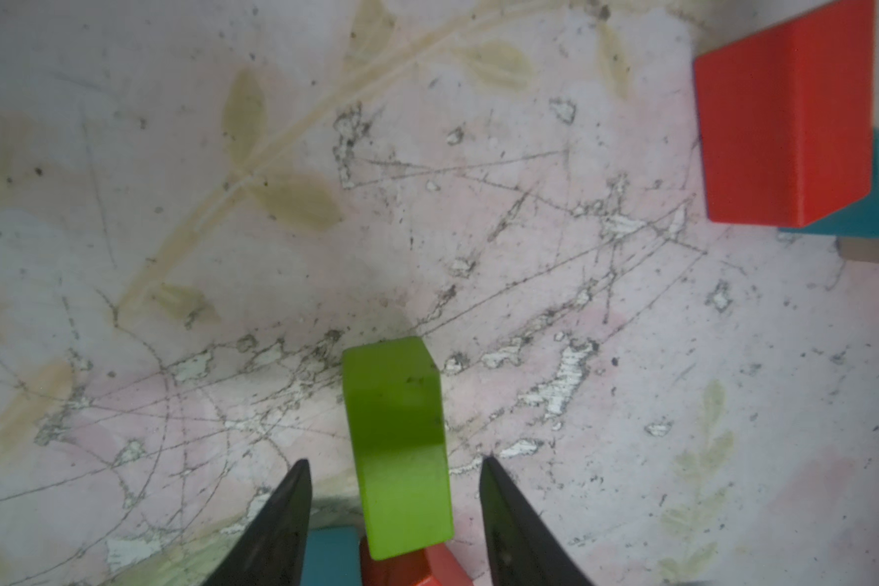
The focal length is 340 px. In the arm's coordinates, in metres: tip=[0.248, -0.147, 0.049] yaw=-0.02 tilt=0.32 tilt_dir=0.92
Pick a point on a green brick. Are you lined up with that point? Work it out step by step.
Green brick: at (391, 375)
Spot straight below the gripper: (391, 457)
Error right in the image ≈ 0.002 m
Error up in the image ≈ 0.024 m
Image right, in the arm's axes = (cos(yaw), sin(yaw)) = (cos(-0.02), sin(-0.02)) = (1.000, -0.020)
Image up, in the arm's axes = (-sin(yaw), cos(yaw)) = (0.020, 1.000)
Move = error right * image right + error up * image up = 0.002 * (1.000, -0.020) + 0.024 * (0.020, 1.000) = (0.002, 0.024) m
New position = tip + move = (0.248, -0.147) + (0.002, 0.024) = (0.250, -0.123) m
Distance to move = sqrt(0.002^2 + 0.024^2) = 0.024 m
Lined up (within 0.02 m)? 0.024 >= 0.02, so no
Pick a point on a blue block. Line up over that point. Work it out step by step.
Blue block: at (331, 554)
Spot straight below the gripper: (391, 457)
Error right in the image ≈ -0.020 m
Error up in the image ≈ -0.052 m
Image right, in the arm's axes = (cos(yaw), sin(yaw)) = (cos(-0.02), sin(-0.02)) = (1.000, -0.020)
Image up, in the arm's axes = (-sin(yaw), cos(yaw)) = (0.020, 1.000)
Move = error right * image right + error up * image up = -0.020 * (1.000, -0.020) + (-0.052) * (0.020, 1.000) = (-0.021, -0.052) m
New position = tip + move = (0.248, -0.147) + (-0.021, -0.052) = (0.227, -0.199) m
Distance to move = sqrt((-0.021)^2 + (-0.052)^2) = 0.056 m
Already lined up (within 0.02 m)? 0.056 >= 0.02, so no
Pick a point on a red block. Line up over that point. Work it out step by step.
Red block: at (785, 87)
Spot straight below the gripper: (391, 457)
Error right in the image ≈ 0.123 m
Error up in the image ≈ 0.103 m
Image right, in the arm's axes = (cos(yaw), sin(yaw)) = (cos(-0.02), sin(-0.02)) = (1.000, -0.020)
Image up, in the arm's axes = (-sin(yaw), cos(yaw)) = (0.020, 1.000)
Move = error right * image right + error up * image up = 0.123 * (1.000, -0.020) + 0.103 * (0.020, 1.000) = (0.125, 0.101) m
New position = tip + move = (0.248, -0.147) + (0.125, 0.101) = (0.373, -0.046) m
Distance to move = sqrt(0.125^2 + 0.101^2) = 0.161 m
Already lined up (within 0.02 m)? 0.161 >= 0.02, so no
